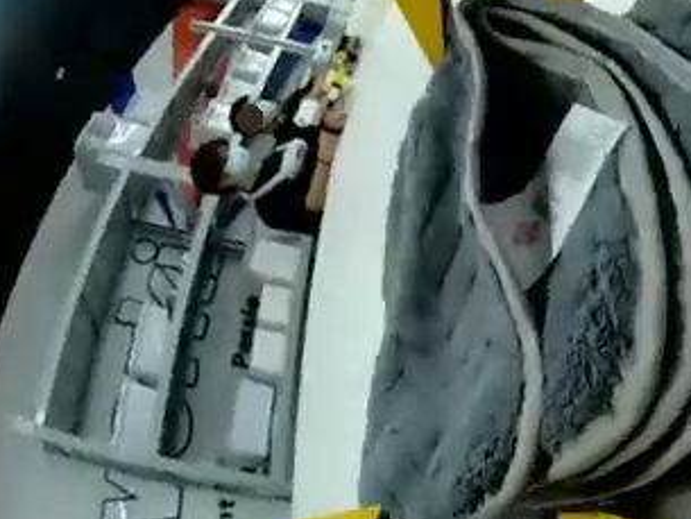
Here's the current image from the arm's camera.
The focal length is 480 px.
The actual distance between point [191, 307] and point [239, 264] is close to 0.43 m.
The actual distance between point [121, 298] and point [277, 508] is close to 1.54 m.
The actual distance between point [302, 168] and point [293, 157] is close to 0.06 m.
